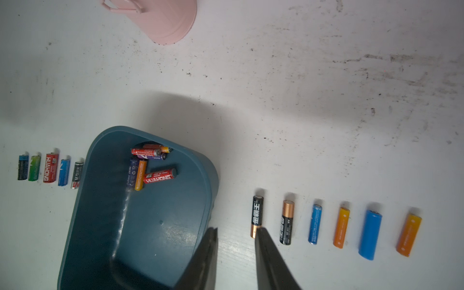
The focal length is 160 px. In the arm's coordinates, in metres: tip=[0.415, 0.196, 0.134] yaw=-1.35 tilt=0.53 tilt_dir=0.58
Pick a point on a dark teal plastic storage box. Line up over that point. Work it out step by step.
Dark teal plastic storage box: pixel (136, 234)
Where the gripper would land: (251, 188)
Offset right in the picture: about -0.179 m
Offset up in the picture: about -0.075 m
Picture right, in the arm's axes = (cos(yaw), sin(yaw)) = (cos(-1.35), sin(-1.35)) = (0.219, -0.976)
Picture up, in the arm's axes = (-sin(yaw), cos(yaw)) = (0.976, 0.219)
Move = offset right * picture right + offset up * picture up = -0.179 * (0.219, -0.976) + (-0.075) * (0.976, 0.219) = (-0.112, 0.158) m
Goal = tip + move = (0.415, 0.196) + (-0.112, 0.158) = (0.303, 0.354) m
Distance to move = sqrt((-0.112)^2 + 0.158^2) = 0.194 m
Lined up before the move (within 0.02 m)? 0.194 >= 0.02, so no
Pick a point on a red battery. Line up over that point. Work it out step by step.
Red battery: pixel (52, 157)
Where the gripper would land: (251, 188)
Offset right in the picture: about -0.348 m
Offset up in the picture: about 0.033 m
Picture right, in the arm's axes = (cos(yaw), sin(yaw)) = (cos(-1.35), sin(-1.35)) = (0.219, -0.976)
Picture up, in the arm's axes = (-sin(yaw), cos(yaw)) = (0.976, 0.219)
Move = offset right * picture right + offset up * picture up = -0.348 * (0.219, -0.976) + 0.033 * (0.976, 0.219) = (-0.044, 0.347) m
Goal = tip + move = (0.415, 0.196) + (-0.044, 0.347) = (0.371, 0.543) m
Distance to move = sqrt((-0.044)^2 + 0.347^2) = 0.350 m
Lined up before the move (within 0.02 m)? 0.350 >= 0.02, so no
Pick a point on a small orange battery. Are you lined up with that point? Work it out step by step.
Small orange battery: pixel (142, 164)
Where the gripper would land: (251, 188)
Offset right in the picture: about -0.162 m
Offset up in the picture: about 0.026 m
Picture right, in the arm's axes = (cos(yaw), sin(yaw)) = (cos(-1.35), sin(-1.35)) = (0.219, -0.976)
Picture up, in the arm's axes = (-sin(yaw), cos(yaw)) = (0.976, 0.219)
Move = offset right * picture right + offset up * picture up = -0.162 * (0.219, -0.976) + 0.026 * (0.976, 0.219) = (-0.010, 0.164) m
Goal = tip + move = (0.415, 0.196) + (-0.010, 0.164) = (0.405, 0.360) m
Distance to move = sqrt((-0.010)^2 + 0.164^2) = 0.164 m
Lined up (within 0.02 m)? 0.164 >= 0.02, so no
